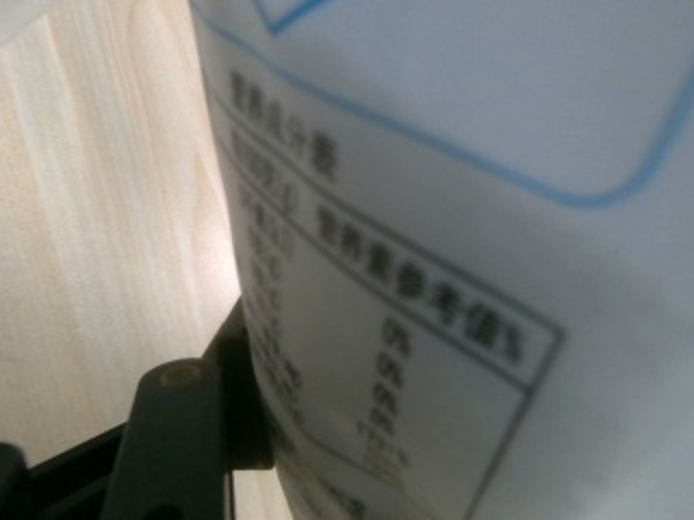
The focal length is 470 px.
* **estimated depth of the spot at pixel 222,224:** 0.19 metres.
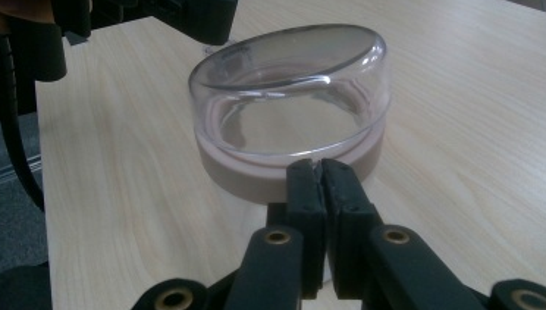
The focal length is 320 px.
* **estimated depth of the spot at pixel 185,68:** 0.35 metres.
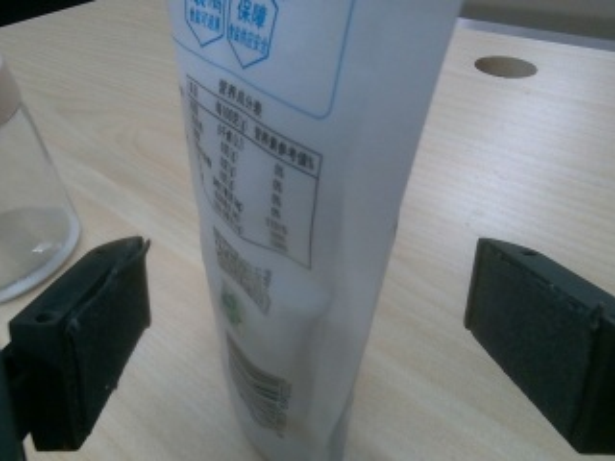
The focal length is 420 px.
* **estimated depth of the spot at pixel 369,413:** 0.15 metres.
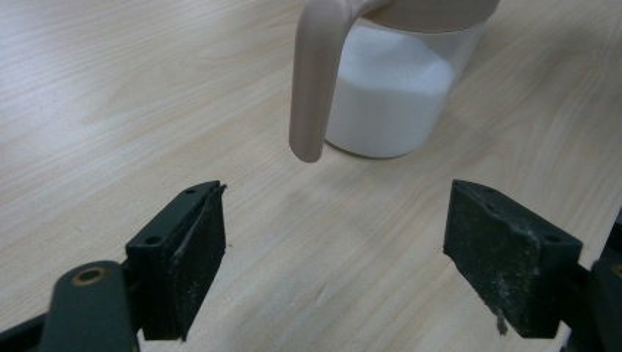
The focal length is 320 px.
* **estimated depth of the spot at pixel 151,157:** 0.17 metres.
